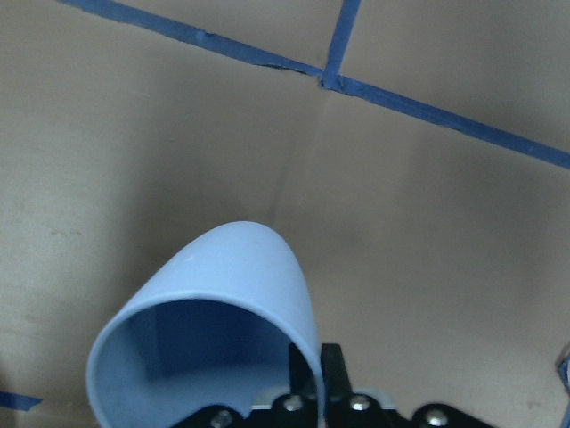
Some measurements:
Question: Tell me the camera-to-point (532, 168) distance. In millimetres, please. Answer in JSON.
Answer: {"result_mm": 269}

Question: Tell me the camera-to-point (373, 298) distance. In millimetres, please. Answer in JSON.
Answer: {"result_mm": 266}

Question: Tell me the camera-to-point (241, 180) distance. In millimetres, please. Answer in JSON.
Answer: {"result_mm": 248}

